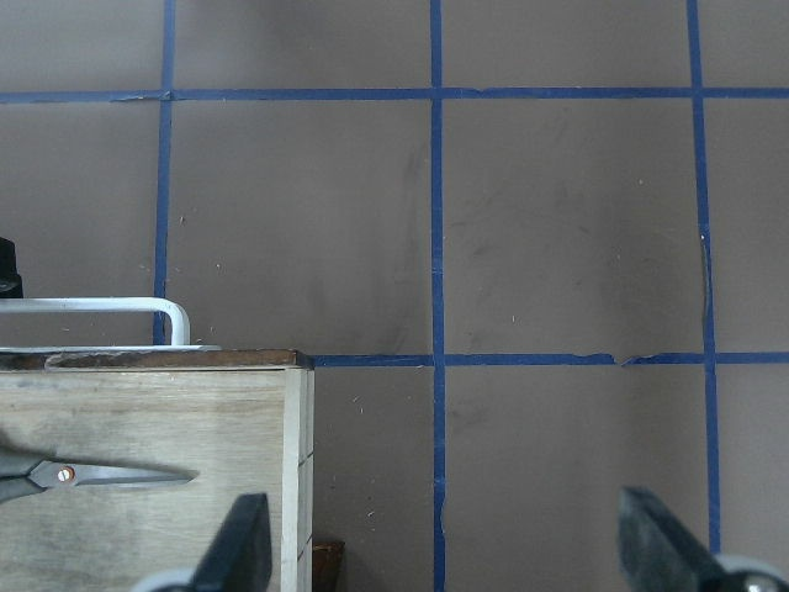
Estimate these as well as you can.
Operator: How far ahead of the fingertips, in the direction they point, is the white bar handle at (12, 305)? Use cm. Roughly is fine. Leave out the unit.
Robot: 20
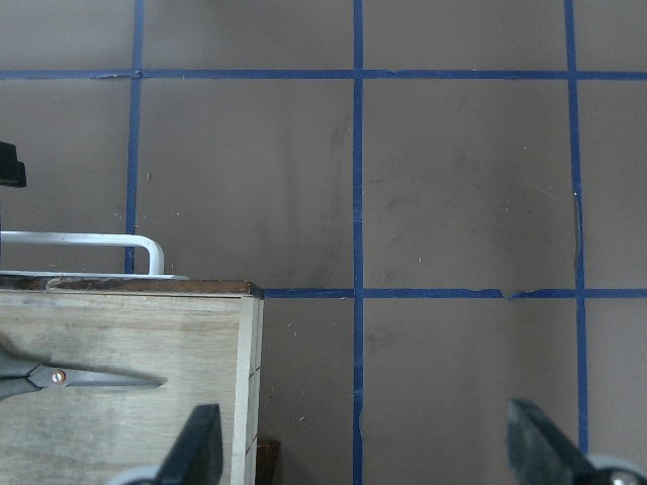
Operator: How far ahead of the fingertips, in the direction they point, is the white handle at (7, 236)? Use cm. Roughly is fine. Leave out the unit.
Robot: 19
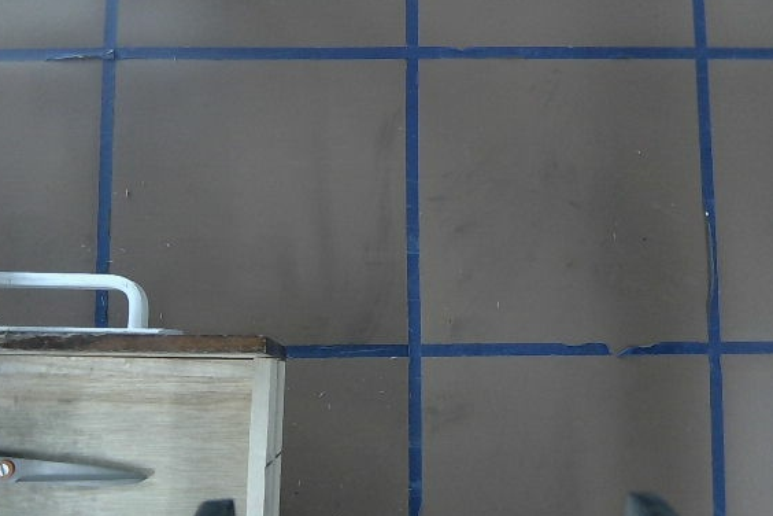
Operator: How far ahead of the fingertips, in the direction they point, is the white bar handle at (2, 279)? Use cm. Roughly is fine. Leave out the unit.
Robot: 19
